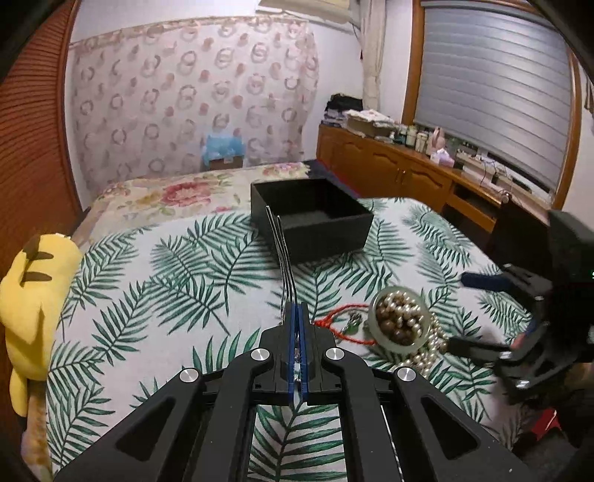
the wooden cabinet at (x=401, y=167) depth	1384 mm
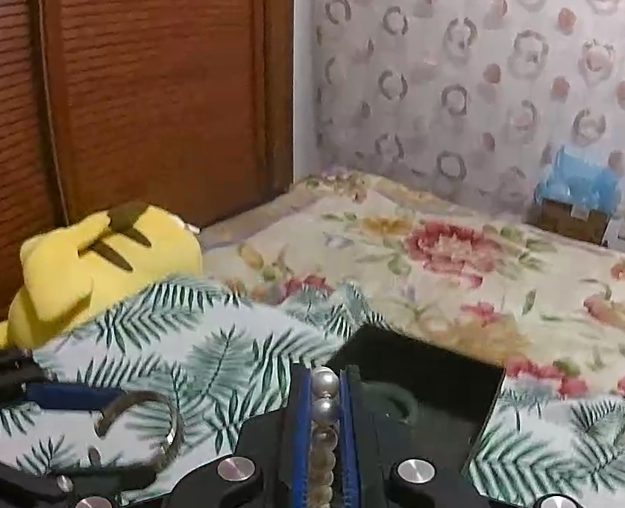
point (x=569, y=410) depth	585 mm
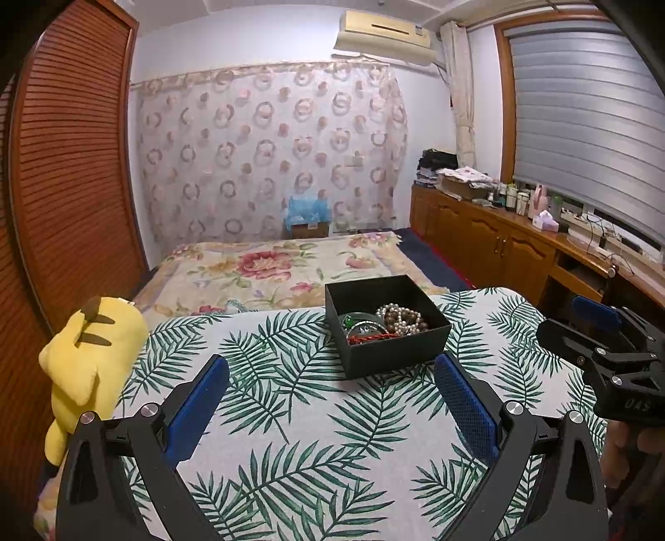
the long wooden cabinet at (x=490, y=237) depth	1368 mm
